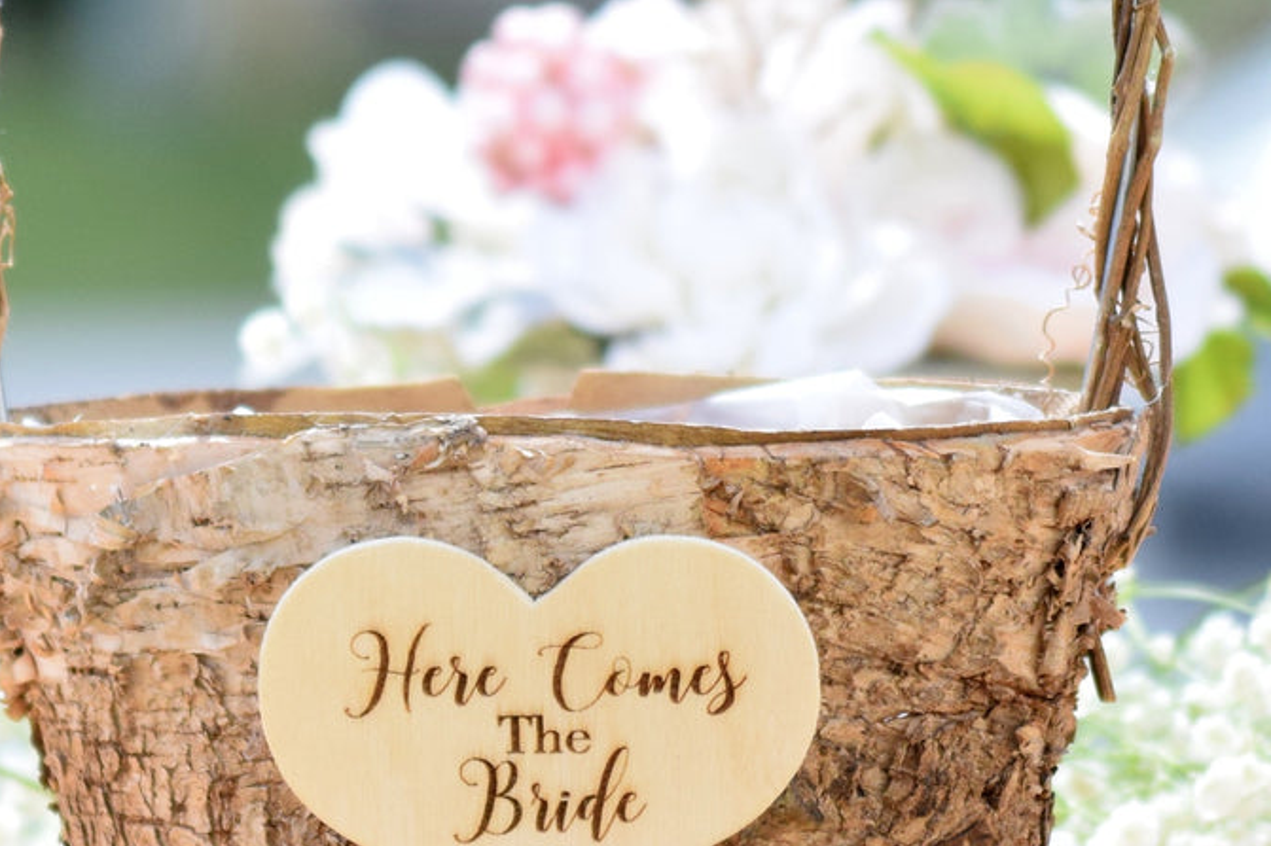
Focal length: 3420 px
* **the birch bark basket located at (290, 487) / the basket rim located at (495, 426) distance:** 33 millimeters
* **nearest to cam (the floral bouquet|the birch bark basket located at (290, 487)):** the birch bark basket
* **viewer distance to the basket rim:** 510 millimeters
